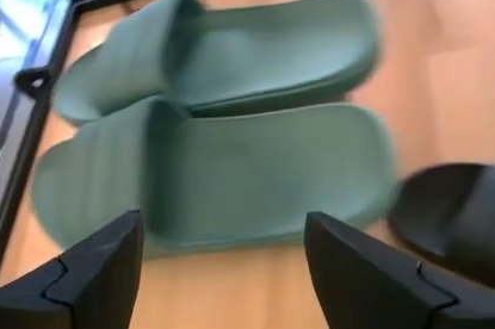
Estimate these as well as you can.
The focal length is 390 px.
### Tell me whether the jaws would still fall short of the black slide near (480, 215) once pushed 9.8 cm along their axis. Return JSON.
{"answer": true}

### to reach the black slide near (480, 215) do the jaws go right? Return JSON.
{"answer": true}

